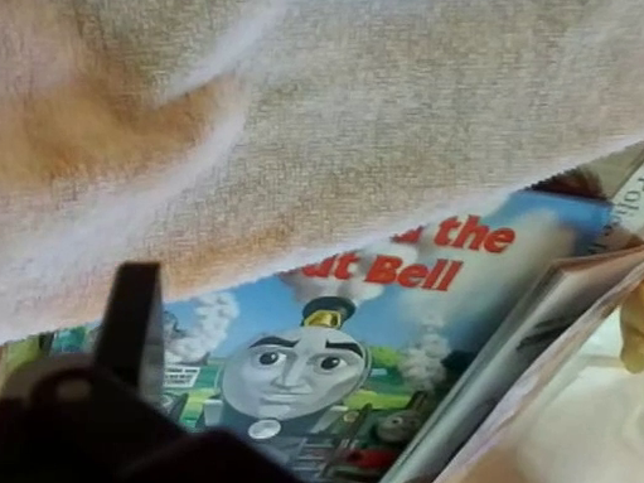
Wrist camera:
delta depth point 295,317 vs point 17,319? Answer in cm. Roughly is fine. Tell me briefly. 11 cm, approximately.
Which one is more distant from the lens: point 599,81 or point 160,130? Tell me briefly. Point 599,81 lies farther out.
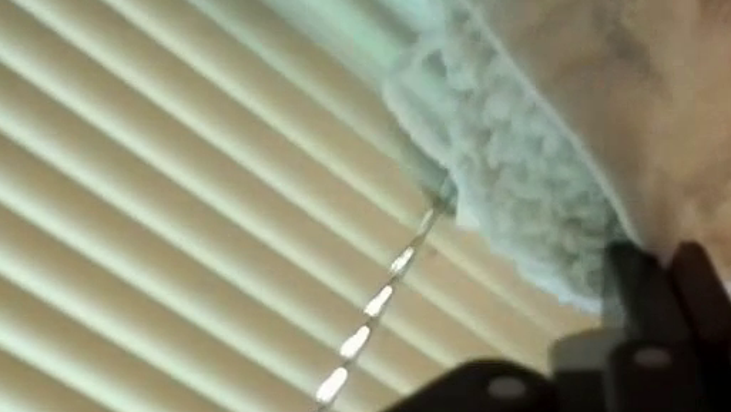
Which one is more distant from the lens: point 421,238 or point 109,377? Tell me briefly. Point 421,238 lies farther out.
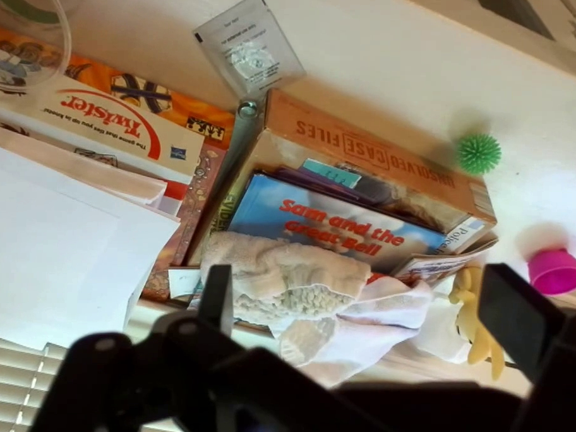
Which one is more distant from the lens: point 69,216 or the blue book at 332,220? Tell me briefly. The blue book at 332,220 lies farther out.
